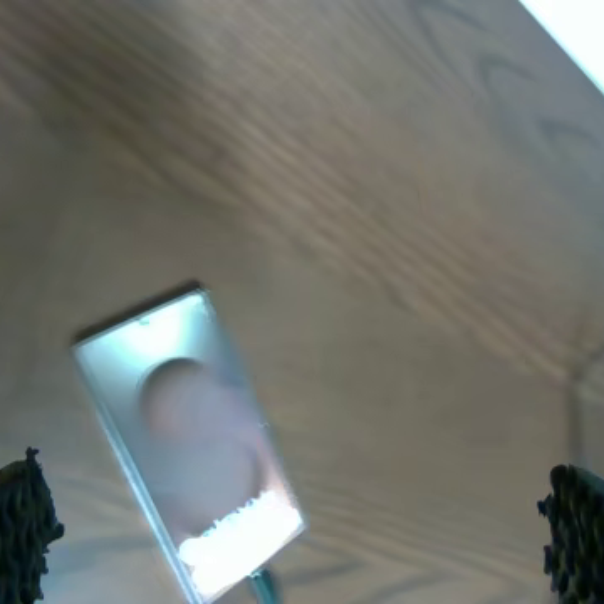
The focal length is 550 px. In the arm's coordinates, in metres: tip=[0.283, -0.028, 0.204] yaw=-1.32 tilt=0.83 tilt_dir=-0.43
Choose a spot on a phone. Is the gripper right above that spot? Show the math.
Phone: at (185, 425)
Spot straight below the gripper: (65, 421)
Offset right in the picture: about 0.062 m
Offset up in the picture: about -0.004 m
Picture right, in the arm's axes = (cos(yaw), sin(yaw)) = (cos(-1.32), sin(-1.32)) = (0.248, -0.969)
Picture up, in the arm's axes = (-sin(yaw), cos(yaw)) = (0.969, 0.248)
Move = offset right * picture right + offset up * picture up = 0.062 * (0.248, -0.969) + (-0.004) * (0.969, 0.248) = (0.011, -0.061) m
Goal = tip + move = (0.283, -0.028) + (0.011, -0.061) = (0.294, -0.089) m
Distance to move = sqrt(0.011^2 + (-0.061)^2) = 0.062 m
Lined up (within 0.02 m)? 0.062 >= 0.02, so no
